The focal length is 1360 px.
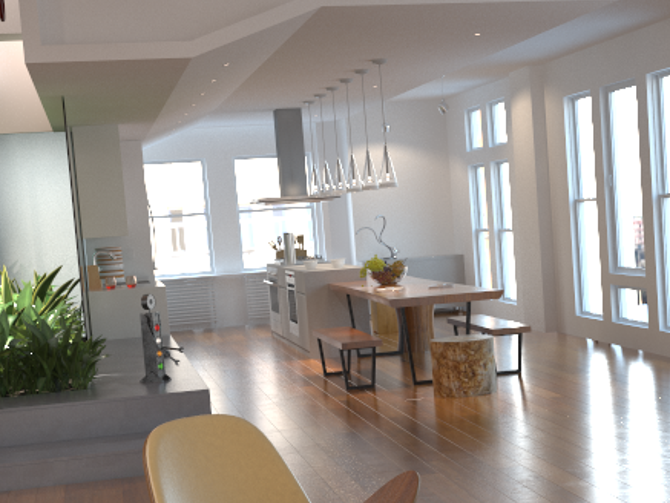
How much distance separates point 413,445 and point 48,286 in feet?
14.9

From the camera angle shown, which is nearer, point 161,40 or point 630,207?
point 161,40

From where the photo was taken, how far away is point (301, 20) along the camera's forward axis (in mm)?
8207

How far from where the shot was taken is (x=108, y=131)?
12.4 metres

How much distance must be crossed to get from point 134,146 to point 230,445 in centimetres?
1070

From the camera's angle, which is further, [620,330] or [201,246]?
[201,246]

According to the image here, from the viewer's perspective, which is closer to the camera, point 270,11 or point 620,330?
point 270,11

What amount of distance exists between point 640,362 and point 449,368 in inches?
78.5

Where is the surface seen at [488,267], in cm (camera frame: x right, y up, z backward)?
(186, -19, -1644)

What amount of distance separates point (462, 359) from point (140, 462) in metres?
2.84

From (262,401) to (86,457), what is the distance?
9.36ft

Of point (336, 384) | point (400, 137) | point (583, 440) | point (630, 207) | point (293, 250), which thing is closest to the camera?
point (583, 440)

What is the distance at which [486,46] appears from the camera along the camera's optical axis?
10246 millimetres

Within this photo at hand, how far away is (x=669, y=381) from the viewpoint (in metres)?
9.60

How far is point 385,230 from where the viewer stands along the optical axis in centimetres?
1749

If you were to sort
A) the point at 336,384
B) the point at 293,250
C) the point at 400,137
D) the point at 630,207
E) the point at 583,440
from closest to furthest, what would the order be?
the point at 583,440, the point at 336,384, the point at 630,207, the point at 293,250, the point at 400,137

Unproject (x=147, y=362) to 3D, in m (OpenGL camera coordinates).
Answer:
(-1.19, -0.72, -8.85)

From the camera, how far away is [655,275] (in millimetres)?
11175

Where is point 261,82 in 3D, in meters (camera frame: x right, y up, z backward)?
(-0.62, 1.45, -12.01)

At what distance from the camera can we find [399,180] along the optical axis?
1750cm

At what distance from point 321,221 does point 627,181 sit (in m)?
6.64

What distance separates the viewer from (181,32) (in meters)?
7.82

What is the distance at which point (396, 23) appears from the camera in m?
8.71
